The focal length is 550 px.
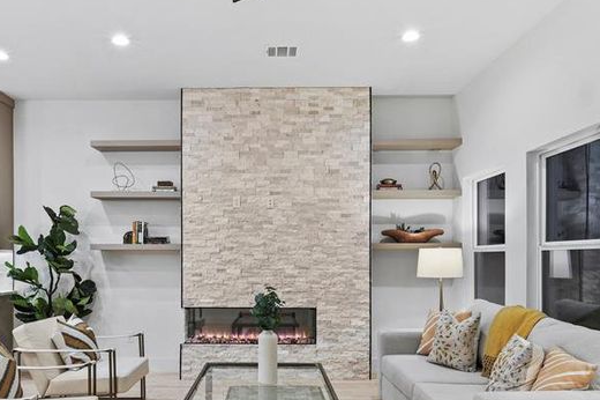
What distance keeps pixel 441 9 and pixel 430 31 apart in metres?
0.39

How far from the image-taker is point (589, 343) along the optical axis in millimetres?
2890

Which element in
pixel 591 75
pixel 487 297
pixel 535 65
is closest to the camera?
pixel 591 75

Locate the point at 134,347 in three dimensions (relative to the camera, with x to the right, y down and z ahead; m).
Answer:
(-1.79, 1.59, 5.75)

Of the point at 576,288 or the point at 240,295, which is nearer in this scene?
the point at 576,288

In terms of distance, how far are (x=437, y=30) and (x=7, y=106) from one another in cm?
441

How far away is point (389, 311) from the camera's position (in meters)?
5.98

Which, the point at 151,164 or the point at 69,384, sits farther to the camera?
the point at 151,164

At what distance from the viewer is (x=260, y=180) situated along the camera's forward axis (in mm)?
5606

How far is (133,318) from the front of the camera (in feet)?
19.1

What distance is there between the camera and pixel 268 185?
5.60 meters

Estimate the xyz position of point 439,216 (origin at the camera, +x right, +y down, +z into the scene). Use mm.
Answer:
(1498, 199, 6083)

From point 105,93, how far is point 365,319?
3569mm

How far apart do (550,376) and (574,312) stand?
1.29 meters

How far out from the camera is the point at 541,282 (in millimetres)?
4317

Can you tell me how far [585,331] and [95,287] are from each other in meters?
4.61

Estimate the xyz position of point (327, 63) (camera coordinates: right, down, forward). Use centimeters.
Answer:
(23, -119, 504)

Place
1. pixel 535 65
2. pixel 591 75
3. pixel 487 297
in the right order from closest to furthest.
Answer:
pixel 591 75 < pixel 535 65 < pixel 487 297

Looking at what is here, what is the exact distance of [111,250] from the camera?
569 centimetres

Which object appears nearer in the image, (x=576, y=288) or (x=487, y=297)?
(x=576, y=288)

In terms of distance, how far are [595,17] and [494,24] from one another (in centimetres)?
84

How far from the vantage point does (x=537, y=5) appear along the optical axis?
3965 mm

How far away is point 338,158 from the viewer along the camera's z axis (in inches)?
223
